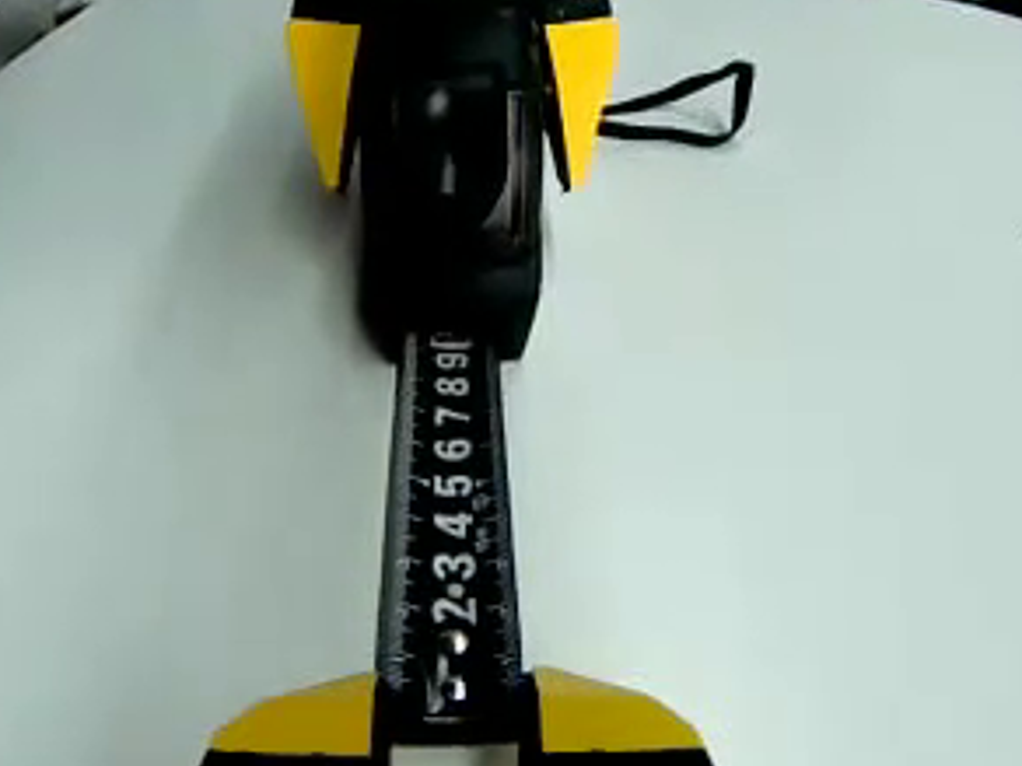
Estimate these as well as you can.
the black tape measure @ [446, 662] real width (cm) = 2.3
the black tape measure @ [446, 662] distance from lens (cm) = 11.8
